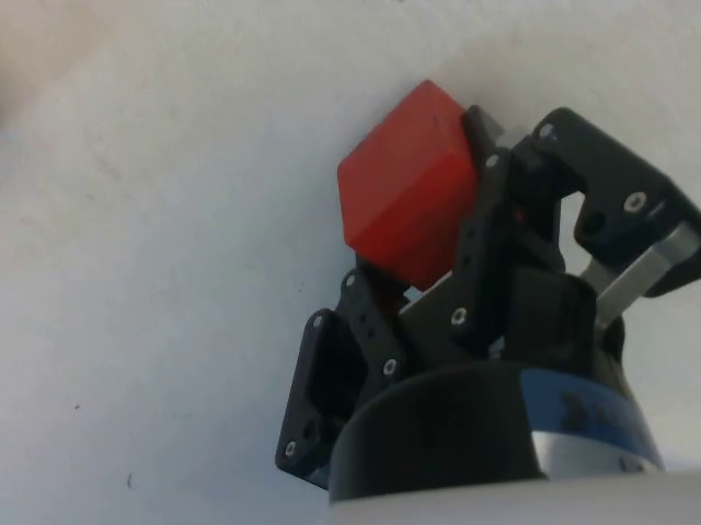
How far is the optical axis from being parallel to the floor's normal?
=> 41°
